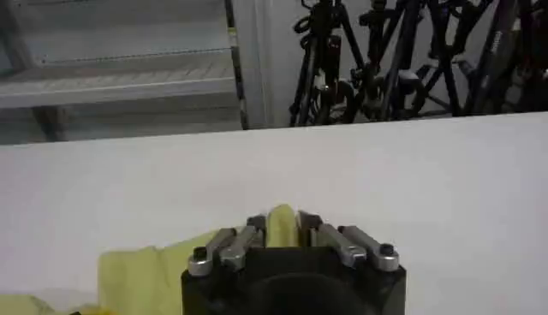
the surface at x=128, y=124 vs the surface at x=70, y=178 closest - the surface at x=70, y=178
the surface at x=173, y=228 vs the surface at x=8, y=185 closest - the surface at x=173, y=228
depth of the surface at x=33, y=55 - 111.3 cm
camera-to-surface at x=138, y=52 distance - 110.0 cm
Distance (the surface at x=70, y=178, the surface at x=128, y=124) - 102.8 cm
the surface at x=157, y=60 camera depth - 102.7 cm
